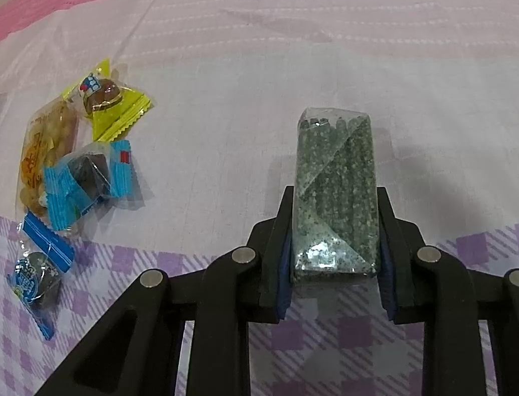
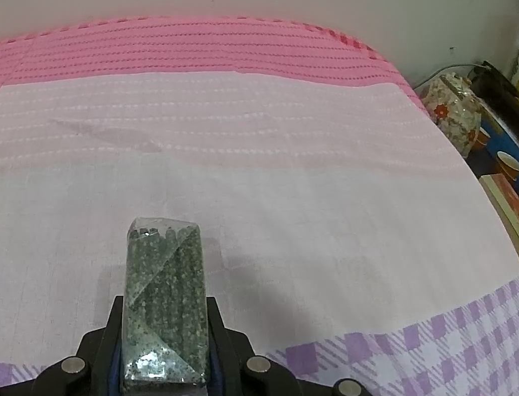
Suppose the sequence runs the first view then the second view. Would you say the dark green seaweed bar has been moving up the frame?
No
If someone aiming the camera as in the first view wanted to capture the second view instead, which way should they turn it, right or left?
Right
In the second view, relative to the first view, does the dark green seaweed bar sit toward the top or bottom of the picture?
Bottom
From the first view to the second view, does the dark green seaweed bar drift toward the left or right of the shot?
Left
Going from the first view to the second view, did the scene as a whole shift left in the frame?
Yes
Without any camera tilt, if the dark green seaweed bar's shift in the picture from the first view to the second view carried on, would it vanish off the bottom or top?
Bottom
